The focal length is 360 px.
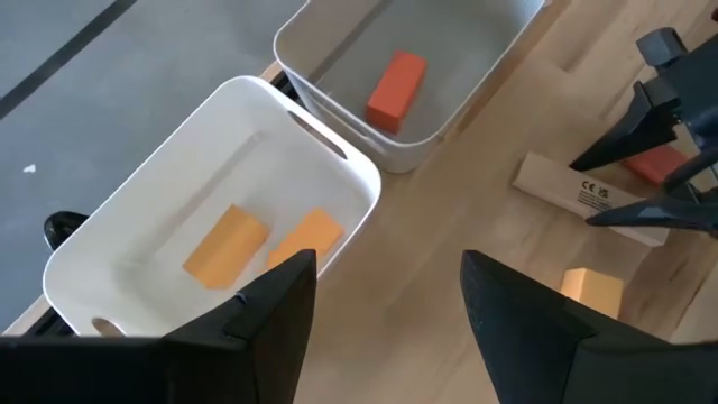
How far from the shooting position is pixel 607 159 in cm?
28.4

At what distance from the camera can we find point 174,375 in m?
0.039

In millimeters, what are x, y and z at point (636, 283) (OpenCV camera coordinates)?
(215, 61, 281)

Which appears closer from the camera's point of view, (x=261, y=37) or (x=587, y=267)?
(x=587, y=267)

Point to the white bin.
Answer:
(336, 168)

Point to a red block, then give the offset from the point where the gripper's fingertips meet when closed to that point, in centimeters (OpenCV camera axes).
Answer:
(395, 91), offset (1.8, -11.3, 18.9)

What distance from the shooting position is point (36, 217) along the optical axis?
1.208 m

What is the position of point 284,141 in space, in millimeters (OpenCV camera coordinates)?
(-68, -56, 318)

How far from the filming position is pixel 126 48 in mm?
1357

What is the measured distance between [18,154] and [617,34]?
67.85 inches

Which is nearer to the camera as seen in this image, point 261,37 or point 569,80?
point 569,80

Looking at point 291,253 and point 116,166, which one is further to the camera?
point 116,166

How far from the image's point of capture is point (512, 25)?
1.071 feet

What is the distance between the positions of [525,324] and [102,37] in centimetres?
178.6

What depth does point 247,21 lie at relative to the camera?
4.459ft

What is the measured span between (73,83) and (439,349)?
164.2 centimetres

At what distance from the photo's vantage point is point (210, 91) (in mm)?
1299

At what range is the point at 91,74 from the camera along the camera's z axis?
1.336m

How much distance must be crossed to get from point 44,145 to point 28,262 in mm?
411
